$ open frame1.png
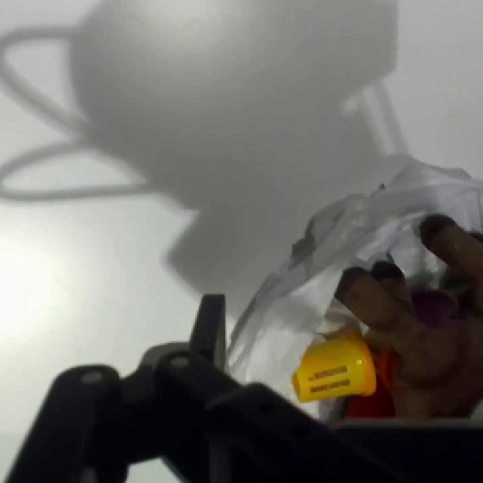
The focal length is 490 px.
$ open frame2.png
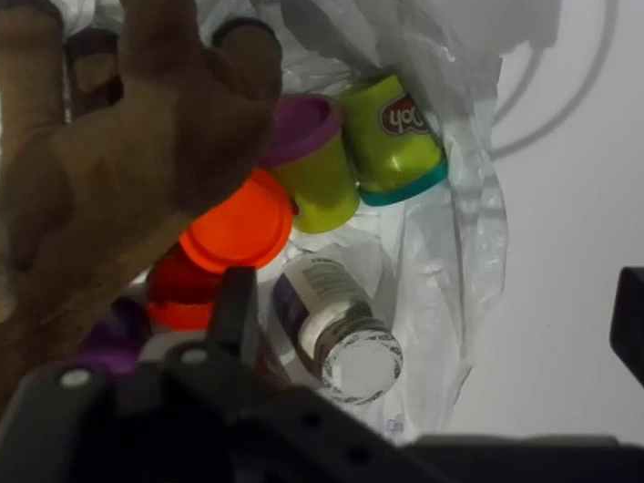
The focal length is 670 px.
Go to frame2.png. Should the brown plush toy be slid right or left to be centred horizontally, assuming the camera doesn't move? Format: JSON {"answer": "right"}
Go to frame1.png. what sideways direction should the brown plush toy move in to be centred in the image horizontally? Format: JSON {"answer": "left"}
